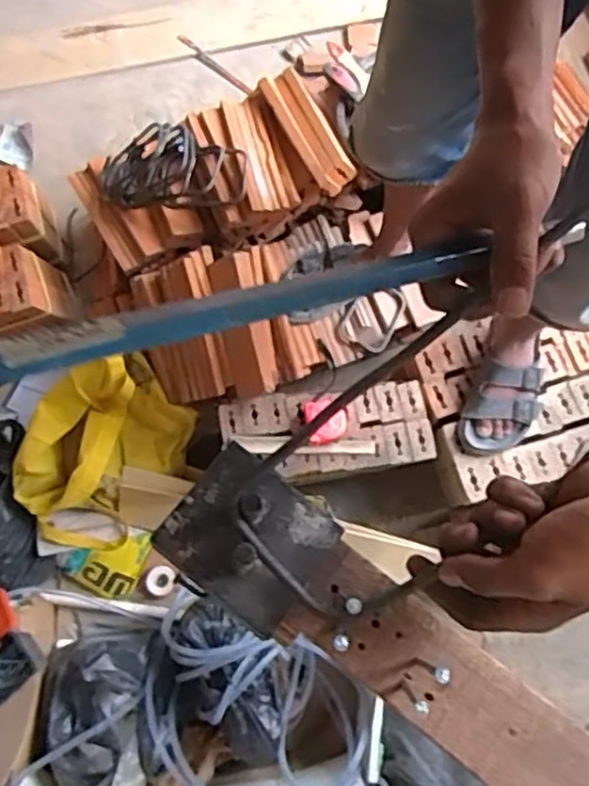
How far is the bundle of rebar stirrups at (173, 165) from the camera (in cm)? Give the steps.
Opposite edges: (99, 175), (246, 174)
Actual span ≈ 25.6 cm
Apparent span = √((246 - 99)² + (175 - 174)²) = 147 px
Focal length ≈ 700 px
Depth = focal length · actual span / apparent span = 700 · 25.6 / 147 = 121.9 cm
